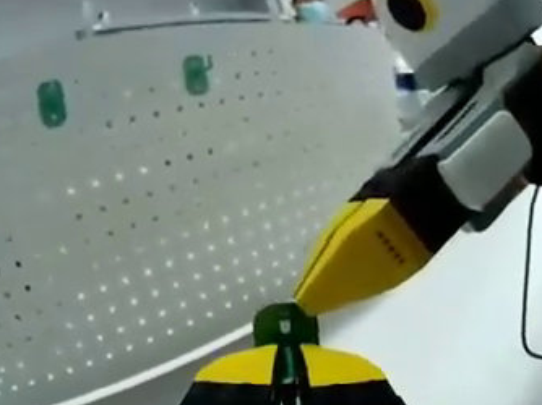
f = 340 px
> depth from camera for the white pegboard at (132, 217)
32.9cm
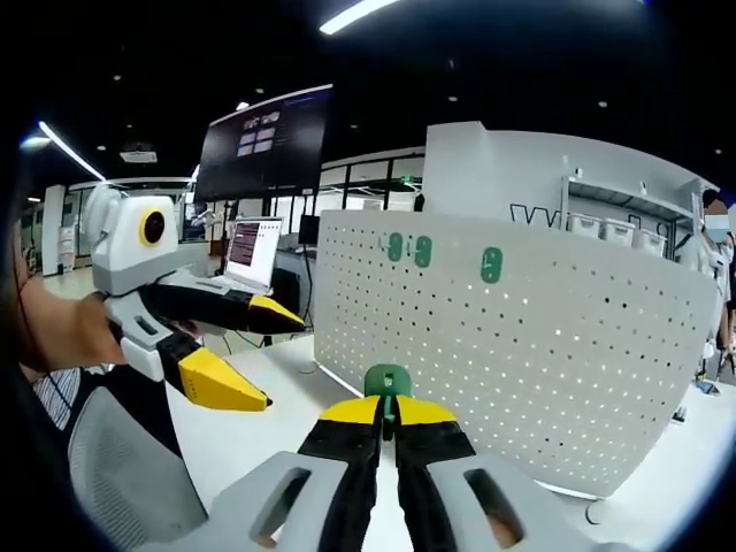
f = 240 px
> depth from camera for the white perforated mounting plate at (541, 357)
24.4cm
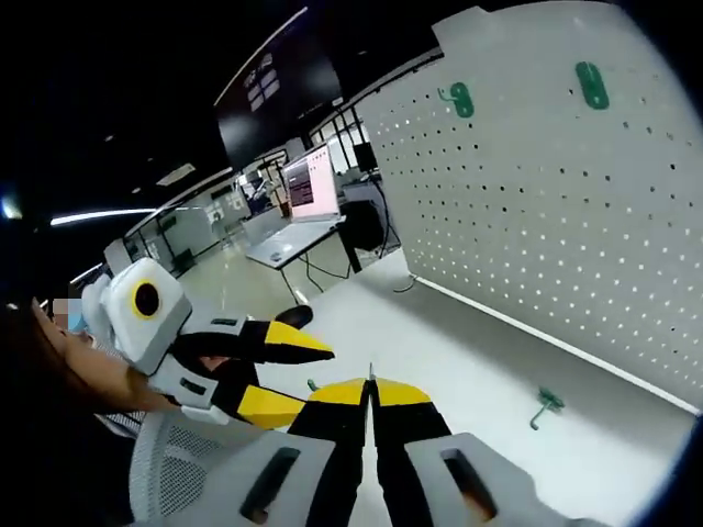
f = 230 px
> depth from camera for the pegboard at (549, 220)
18.6cm
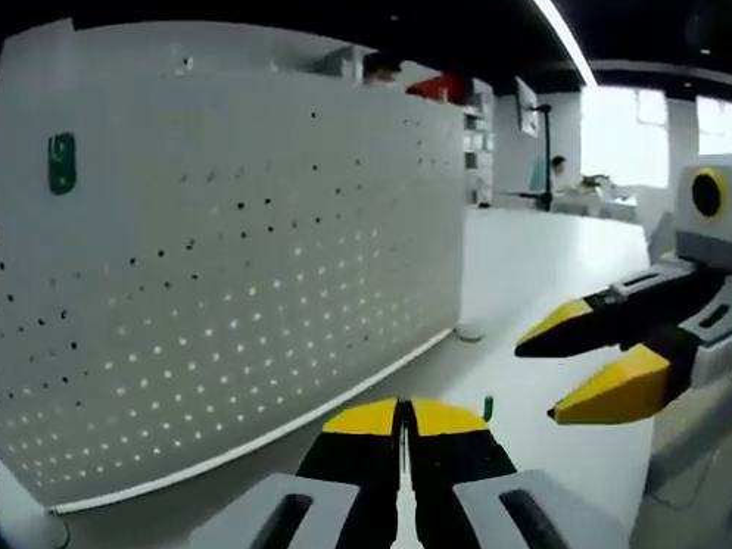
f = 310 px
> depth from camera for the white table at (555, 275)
71.1cm
